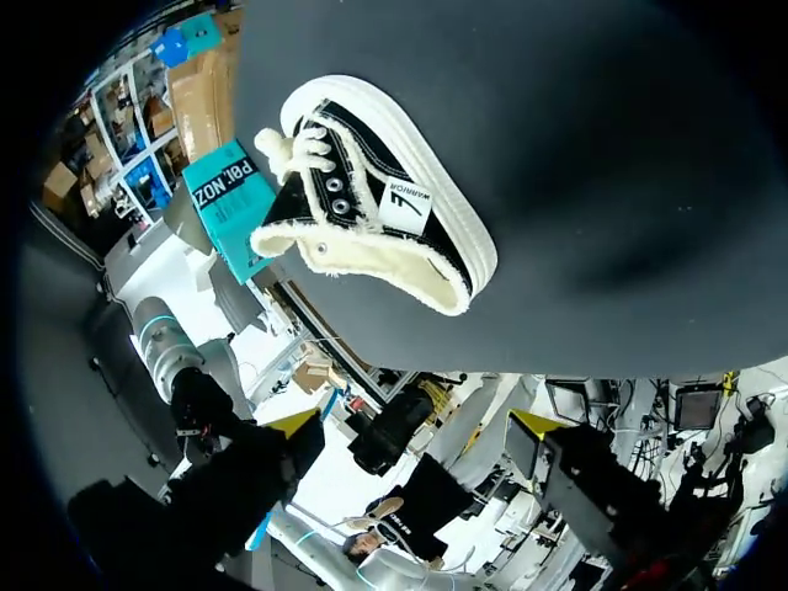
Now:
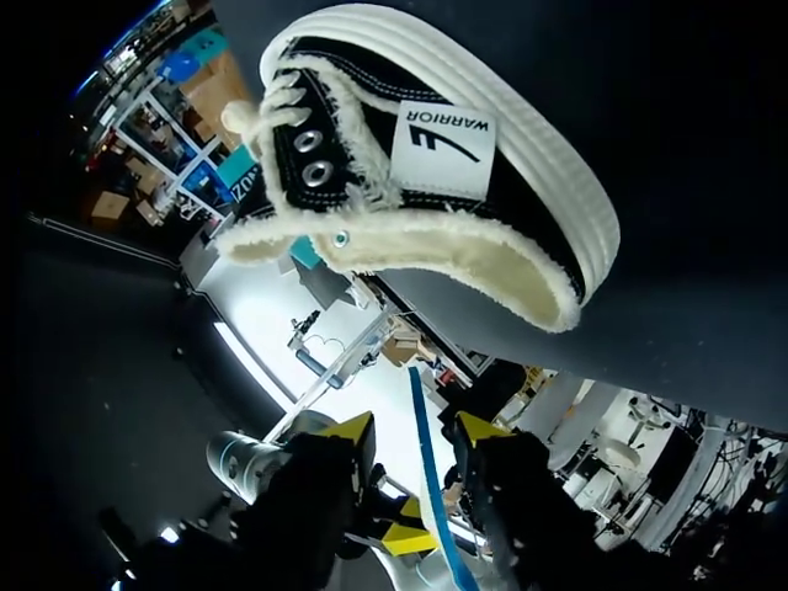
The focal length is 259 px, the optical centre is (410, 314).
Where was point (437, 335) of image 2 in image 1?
[348, 362]
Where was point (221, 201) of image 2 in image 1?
[153, 204]
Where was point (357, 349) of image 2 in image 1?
[270, 374]
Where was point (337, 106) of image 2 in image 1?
[352, 168]
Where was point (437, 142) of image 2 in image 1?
[403, 202]
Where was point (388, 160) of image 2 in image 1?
[377, 208]
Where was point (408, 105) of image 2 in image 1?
[391, 179]
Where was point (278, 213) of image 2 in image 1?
[320, 223]
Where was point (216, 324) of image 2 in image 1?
[131, 337]
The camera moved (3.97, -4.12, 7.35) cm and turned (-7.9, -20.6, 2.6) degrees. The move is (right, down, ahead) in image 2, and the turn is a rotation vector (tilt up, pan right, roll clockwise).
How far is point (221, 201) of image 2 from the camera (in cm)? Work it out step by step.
In image 1: (153, 204)
Lens distortion: too large to triangulate
Depth ≈ 219.2 cm
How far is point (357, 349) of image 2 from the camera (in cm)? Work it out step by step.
In image 1: (270, 374)
Lens distortion: too large to triangulate
Depth ≈ 163.2 cm
